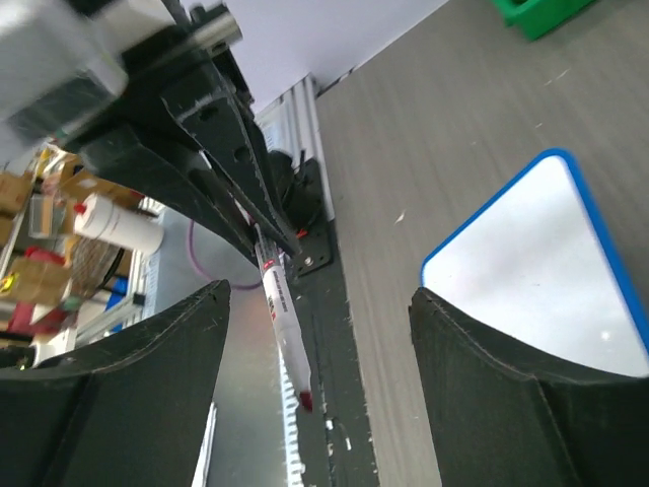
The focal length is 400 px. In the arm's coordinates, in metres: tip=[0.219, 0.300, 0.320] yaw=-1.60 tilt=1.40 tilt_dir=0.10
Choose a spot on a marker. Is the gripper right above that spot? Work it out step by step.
Marker: at (287, 329)
Where the gripper would land: (514, 386)
Gap right in the image ≈ -0.013 m
Gap up in the image ≈ -0.013 m (measured parallel to the ground, though from here the point appears above the landing spot)
Image right, in the arm's axes = (cos(yaw), sin(yaw)) = (cos(-1.60), sin(-1.60)) = (-0.029, -1.000)
Image up, in the arm's axes = (-sin(yaw), cos(yaw)) = (1.000, -0.029)
Move = gap right * image right + gap up * image up = -0.013 * (-0.029, -1.000) + (-0.013) * (1.000, -0.029) = (-0.013, 0.013) m
Target = tip + move = (0.219, 0.300) + (-0.013, 0.013) = (0.206, 0.313) m
Distance to move = sqrt((-0.013)^2 + 0.013^2) = 0.018 m
Lined up (within 0.02 m)? 0.018 < 0.02, so yes
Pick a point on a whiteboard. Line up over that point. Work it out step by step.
Whiteboard: at (532, 268)
Where the gripper would land: (514, 386)
Gap right in the image ≈ 0.052 m
Gap up in the image ≈ 0.064 m
Image right, in the arm's axes = (cos(yaw), sin(yaw)) = (cos(-1.60), sin(-1.60)) = (-0.029, -1.000)
Image up, in the arm's axes = (-sin(yaw), cos(yaw)) = (1.000, -0.029)
Move = gap right * image right + gap up * image up = 0.052 * (-0.029, -1.000) + 0.064 * (1.000, -0.029) = (0.062, -0.054) m
Target = tip + move = (0.219, 0.300) + (0.062, -0.054) = (0.281, 0.246) m
Distance to move = sqrt(0.062^2 + (-0.054)^2) = 0.082 m
Lined up before moving (within 0.02 m)? 0.082 >= 0.02, so no
